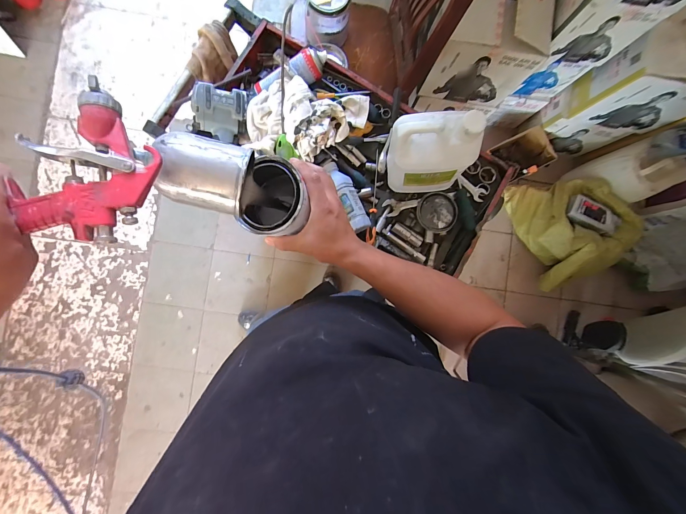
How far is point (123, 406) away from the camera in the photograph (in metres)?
1.425

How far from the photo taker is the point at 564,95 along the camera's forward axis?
1246mm

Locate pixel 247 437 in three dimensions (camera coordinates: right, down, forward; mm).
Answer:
(-78, 149, 241)

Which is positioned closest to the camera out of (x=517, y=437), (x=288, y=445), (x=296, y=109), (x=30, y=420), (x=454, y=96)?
(x=517, y=437)

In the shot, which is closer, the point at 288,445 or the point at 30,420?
the point at 288,445

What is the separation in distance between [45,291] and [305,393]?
1.790 metres

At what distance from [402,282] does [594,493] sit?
10.81 inches

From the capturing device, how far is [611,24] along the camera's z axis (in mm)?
877

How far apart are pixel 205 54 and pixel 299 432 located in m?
0.806

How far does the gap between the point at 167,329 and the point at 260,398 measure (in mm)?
1412

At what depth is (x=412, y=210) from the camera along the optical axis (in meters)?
0.716

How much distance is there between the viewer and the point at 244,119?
25.51 inches

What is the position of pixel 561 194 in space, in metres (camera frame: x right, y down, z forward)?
(0.979, -0.281, 1.305)

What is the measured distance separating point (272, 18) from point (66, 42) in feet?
3.335

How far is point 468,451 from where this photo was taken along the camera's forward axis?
175 mm

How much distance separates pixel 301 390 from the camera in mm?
273

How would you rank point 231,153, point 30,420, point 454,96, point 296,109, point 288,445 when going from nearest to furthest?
point 288,445, point 231,153, point 296,109, point 454,96, point 30,420

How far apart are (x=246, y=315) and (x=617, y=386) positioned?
1.444 m

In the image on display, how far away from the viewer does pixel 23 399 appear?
1.381 meters

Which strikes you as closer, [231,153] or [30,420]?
[231,153]

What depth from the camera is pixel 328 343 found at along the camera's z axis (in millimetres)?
325

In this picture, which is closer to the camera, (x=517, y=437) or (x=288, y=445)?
(x=517, y=437)

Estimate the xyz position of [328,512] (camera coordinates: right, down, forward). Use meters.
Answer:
(-0.008, 0.146, 0.167)
